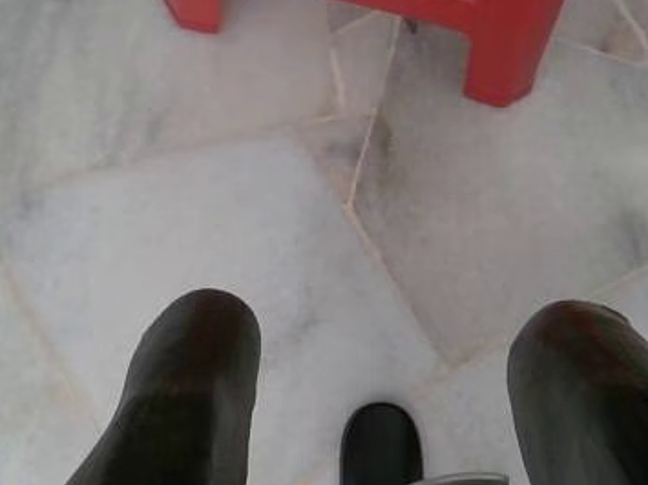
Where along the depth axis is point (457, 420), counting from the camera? 25.2 in.
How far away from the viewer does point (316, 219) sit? 26.5 in.
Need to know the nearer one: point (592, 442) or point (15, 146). Point (592, 442).
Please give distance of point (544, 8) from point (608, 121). 7.0 in.
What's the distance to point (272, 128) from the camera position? 27.1 in.
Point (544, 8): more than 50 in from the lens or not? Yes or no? No.
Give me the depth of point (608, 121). 27.0 in.
